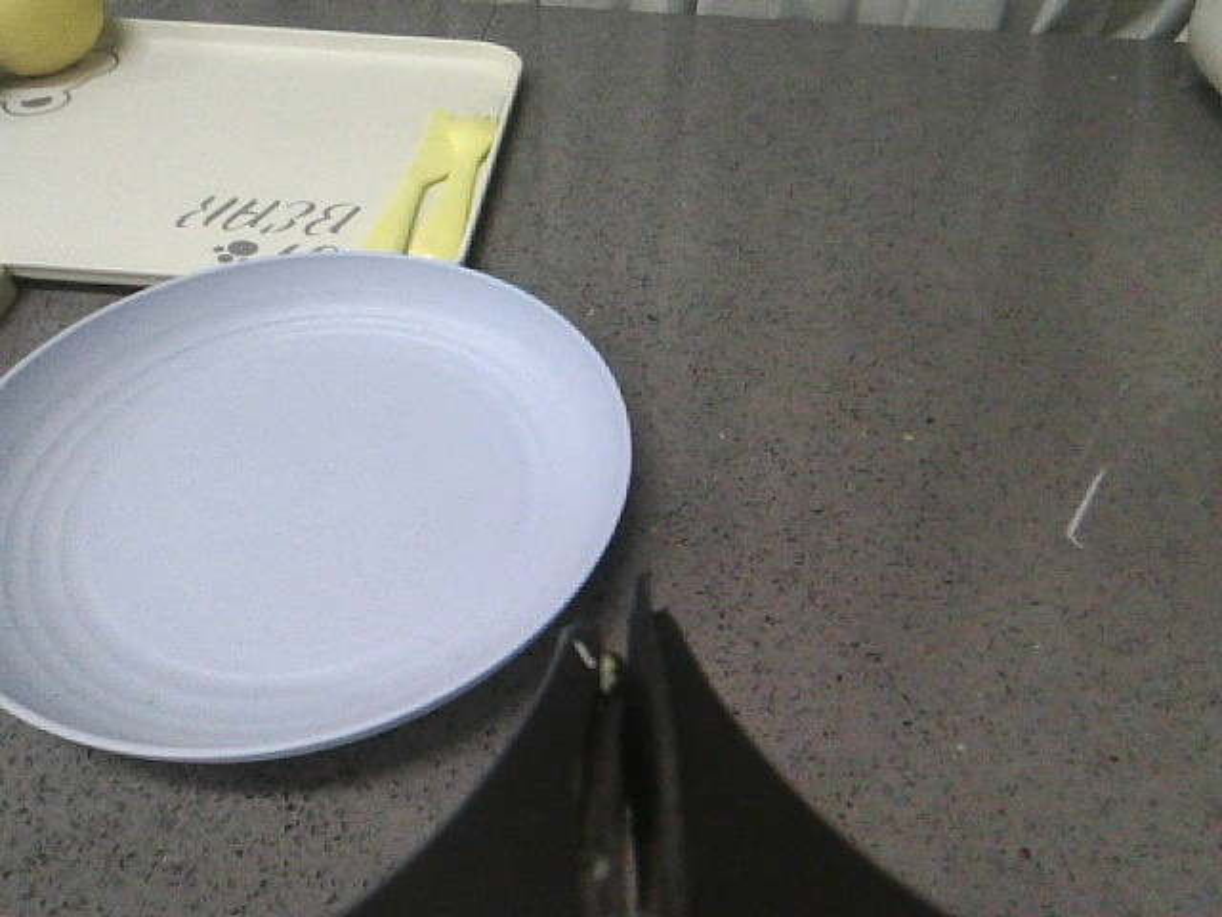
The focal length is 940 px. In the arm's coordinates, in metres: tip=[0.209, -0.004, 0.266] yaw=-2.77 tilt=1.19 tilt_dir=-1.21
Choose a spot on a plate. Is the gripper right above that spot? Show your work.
Plate: pixel (308, 486)
Where the gripper would land: below the picture
Offset right in the picture ≈ -0.110 m
Offset up in the picture ≈ 0.175 m
Picture right, in the arm's axes = (cos(yaw), sin(yaw)) = (cos(-2.77), sin(-2.77)) = (-0.932, -0.363)
Picture up, in the arm's axes = (-sin(yaw), cos(yaw)) = (0.363, -0.932)
Move = offset right × picture right + offset up × picture up = -0.110 × (-0.932, -0.363) + 0.175 × (0.363, -0.932) = (0.166, -0.123) m
New position = tip + move = (0.209, -0.004) + (0.166, -0.123) = (0.375, -0.127) m
Length of the move = √(0.166² + (-0.123)²) = 0.207 m
Lined up (within 0.02 m)? 0.207 ≥ 0.02, so no
